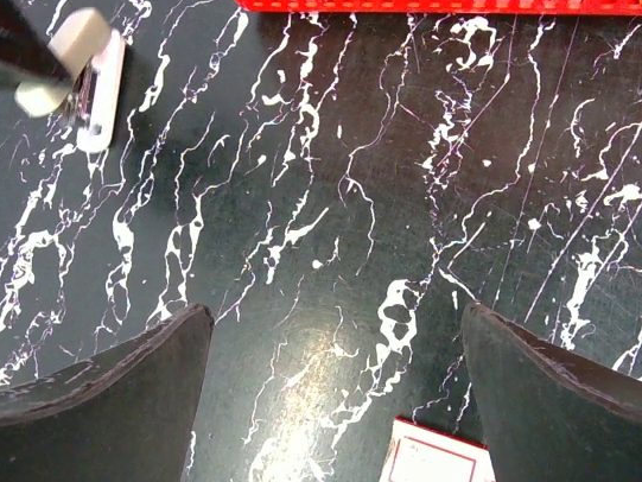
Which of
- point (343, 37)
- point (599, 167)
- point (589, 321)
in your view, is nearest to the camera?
point (589, 321)

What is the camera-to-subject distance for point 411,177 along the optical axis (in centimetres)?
30.2

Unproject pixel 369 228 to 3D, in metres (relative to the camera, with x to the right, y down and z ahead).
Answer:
(0.032, -0.008, 0.301)

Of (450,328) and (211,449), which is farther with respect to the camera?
(211,449)

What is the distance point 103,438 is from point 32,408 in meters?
0.02

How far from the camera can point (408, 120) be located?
31.4 cm

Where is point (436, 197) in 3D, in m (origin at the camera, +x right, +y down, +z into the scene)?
(0.073, -0.027, 0.294)

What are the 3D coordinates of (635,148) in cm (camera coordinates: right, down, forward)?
(18.6, -5.4, 26.6)

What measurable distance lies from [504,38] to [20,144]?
40.4 cm

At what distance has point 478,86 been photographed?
1.003 ft

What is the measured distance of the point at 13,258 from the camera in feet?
1.26

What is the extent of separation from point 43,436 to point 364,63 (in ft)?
1.05

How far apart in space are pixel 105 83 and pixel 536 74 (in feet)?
1.07

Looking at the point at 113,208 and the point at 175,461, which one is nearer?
the point at 175,461

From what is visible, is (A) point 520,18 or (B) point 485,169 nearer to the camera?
(B) point 485,169

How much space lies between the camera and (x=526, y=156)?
0.28m

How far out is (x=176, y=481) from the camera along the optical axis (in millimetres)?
118

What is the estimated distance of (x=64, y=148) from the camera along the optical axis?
1.317ft

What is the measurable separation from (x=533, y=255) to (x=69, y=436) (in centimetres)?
25.5

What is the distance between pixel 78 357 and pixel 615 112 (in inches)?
15.61

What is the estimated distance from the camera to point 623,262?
25.1 cm

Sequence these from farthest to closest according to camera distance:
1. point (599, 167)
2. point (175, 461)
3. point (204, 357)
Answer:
point (599, 167) → point (204, 357) → point (175, 461)

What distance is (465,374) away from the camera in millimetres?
260
